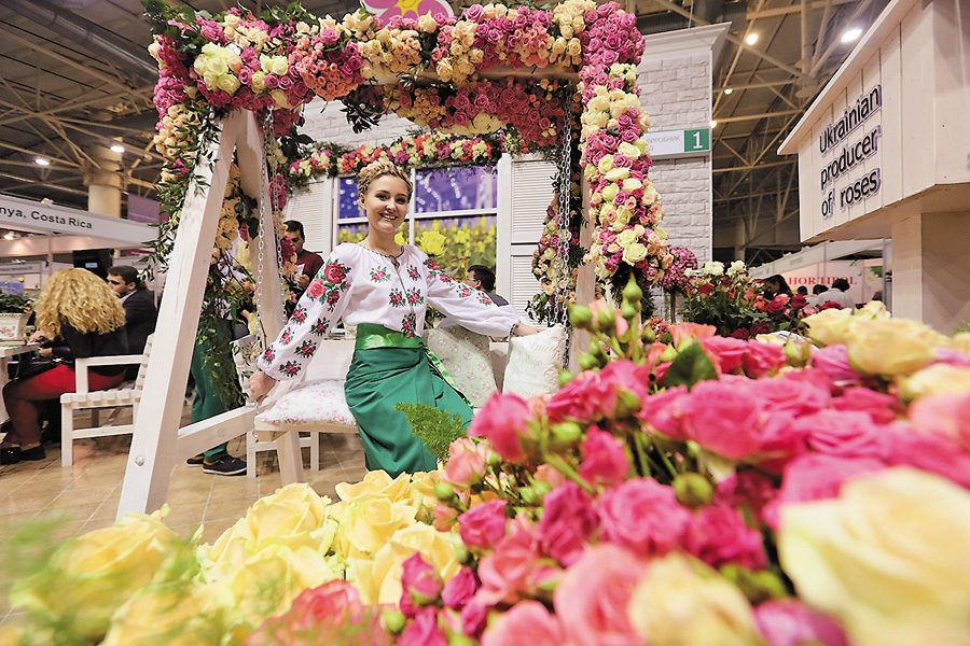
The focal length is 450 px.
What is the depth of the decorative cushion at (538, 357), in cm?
176.1
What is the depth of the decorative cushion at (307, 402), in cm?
176.5
